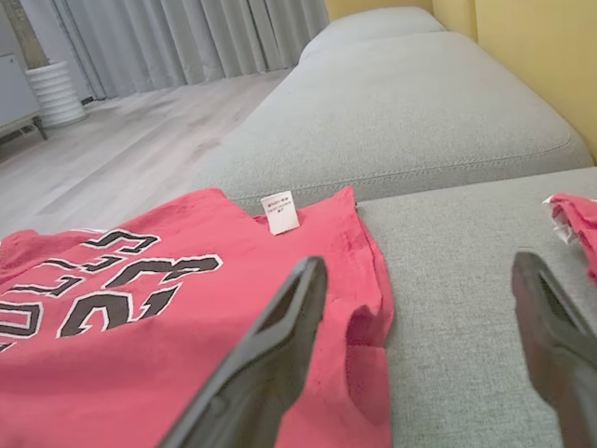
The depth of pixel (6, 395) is 10.2 in.
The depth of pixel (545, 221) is 11.6 in.
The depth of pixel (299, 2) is 133.8 in.
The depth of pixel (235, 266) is 12.7 in.
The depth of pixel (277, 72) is 139.0 in.
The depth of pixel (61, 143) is 111.4 in.
